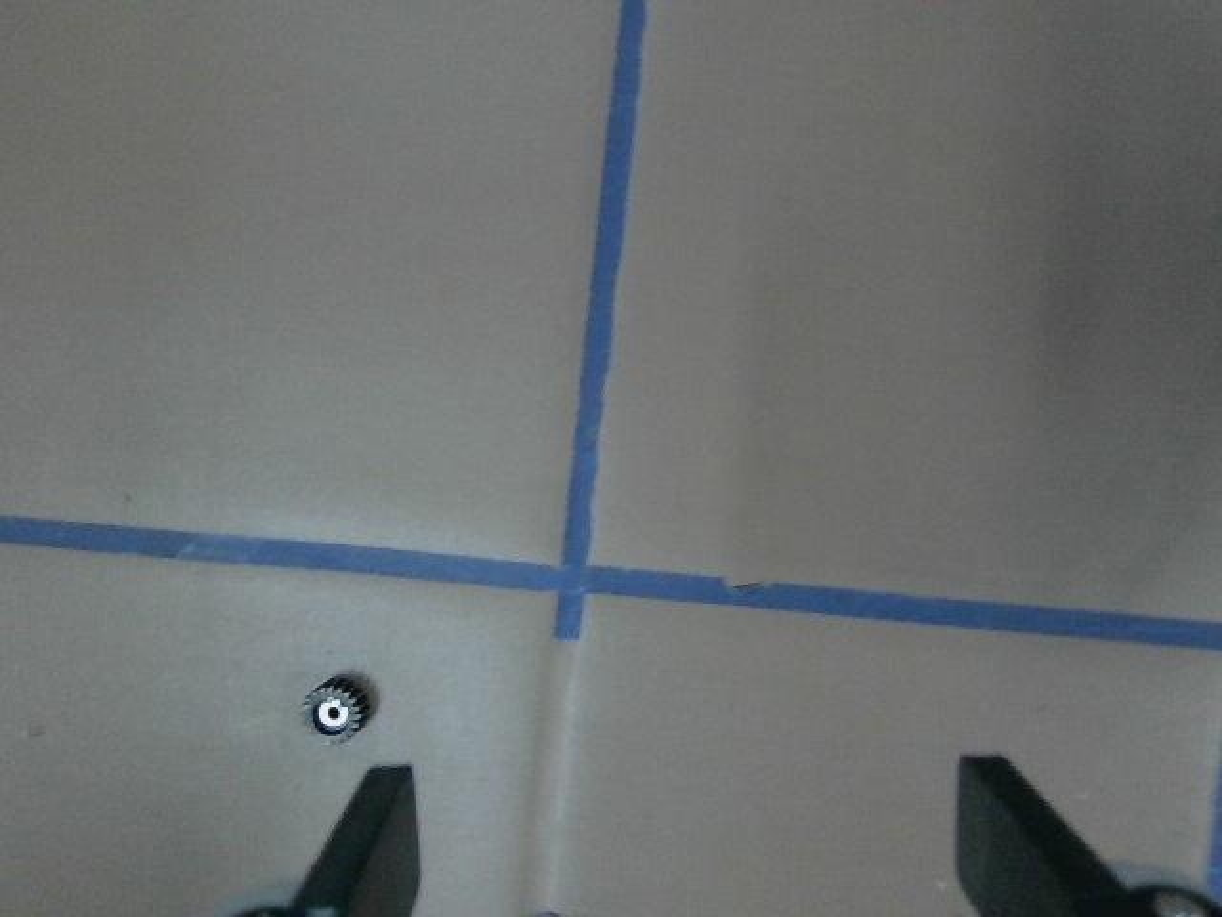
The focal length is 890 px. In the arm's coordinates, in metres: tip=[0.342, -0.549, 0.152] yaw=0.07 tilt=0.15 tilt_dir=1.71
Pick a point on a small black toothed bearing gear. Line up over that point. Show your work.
Small black toothed bearing gear: at (337, 707)
Going straight down, the gripper lands at: (655, 636)
Error right in the image ~ -0.116 m
Error up in the image ~ -0.024 m
Image right, in the arm's axes = (cos(yaw), sin(yaw)) = (cos(0.07), sin(0.07)) = (0.998, 0.070)
Image up, in the arm's axes = (-sin(yaw), cos(yaw)) = (-0.070, 0.998)
Move = error right * image right + error up * image up = -0.116 * (0.998, 0.070) + (-0.024) * (-0.070, 0.998) = (-0.114, -0.032) m
Target = tip + move = (0.342, -0.549) + (-0.114, -0.032) = (0.228, -0.581) m
Distance to move = sqrt((-0.114)**2 + (-0.032)**2) = 0.118 m
Lined up already (within 0.02 m)? 0.118 >= 0.02, so no
